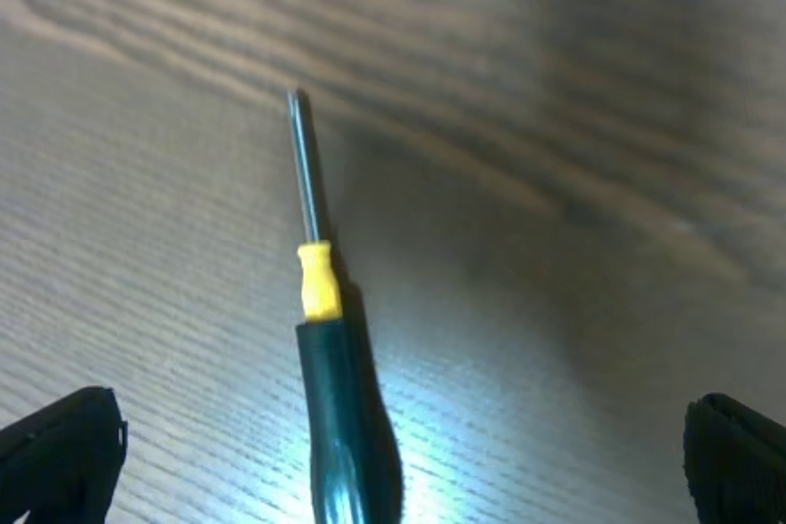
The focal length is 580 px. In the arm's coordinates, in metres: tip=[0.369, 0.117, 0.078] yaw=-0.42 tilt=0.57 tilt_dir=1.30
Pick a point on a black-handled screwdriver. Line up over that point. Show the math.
Black-handled screwdriver: pixel (343, 487)
Spot straight below the gripper: (427, 356)
Offset right in the picture ≈ -0.023 m
Offset up in the picture ≈ -0.035 m
Picture right, in the arm's axes = (cos(yaw), sin(yaw)) = (cos(-0.42), sin(-0.42)) = (0.913, -0.408)
Picture up, in the arm's axes = (-sin(yaw), cos(yaw)) = (0.408, 0.913)
Move = offset right × picture right + offset up × picture up = -0.023 × (0.913, -0.408) + (-0.035) × (0.408, 0.913) = (-0.035, -0.023) m
Target = tip + move = (0.369, 0.117) + (-0.035, -0.023) = (0.334, 0.094) m
Distance to move = √((-0.035)² + (-0.023)²) = 0.042 m
Lined up already (within 0.02 m)? 0.042 ≥ 0.02, so no
